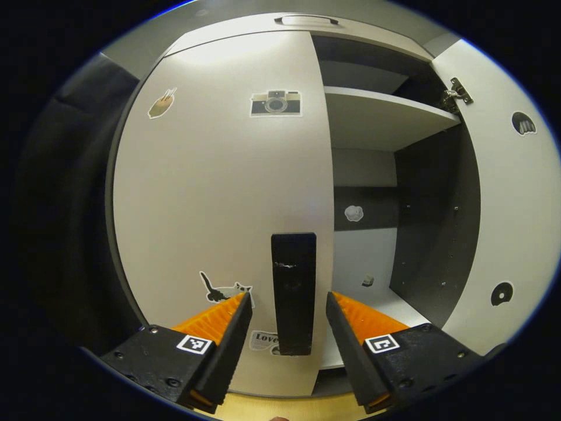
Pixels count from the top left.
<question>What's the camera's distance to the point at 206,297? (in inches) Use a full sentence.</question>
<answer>Along the camera's viewing axis, the point at 206,297 is 6 inches out.</answer>
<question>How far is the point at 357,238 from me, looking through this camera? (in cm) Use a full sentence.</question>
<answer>The z-distance from the camera to the point at 357,238 is 45 centimeters.</answer>
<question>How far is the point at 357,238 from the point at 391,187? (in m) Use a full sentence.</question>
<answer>The point at 357,238 and the point at 391,187 are 0.18 meters apart.</answer>
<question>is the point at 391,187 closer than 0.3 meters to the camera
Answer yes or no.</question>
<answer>no</answer>
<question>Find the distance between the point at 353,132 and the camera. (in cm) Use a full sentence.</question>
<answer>Along the camera's viewing axis, the point at 353,132 is 32 centimeters out.</answer>
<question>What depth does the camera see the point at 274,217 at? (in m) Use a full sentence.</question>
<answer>The depth of the point at 274,217 is 0.15 meters.</answer>
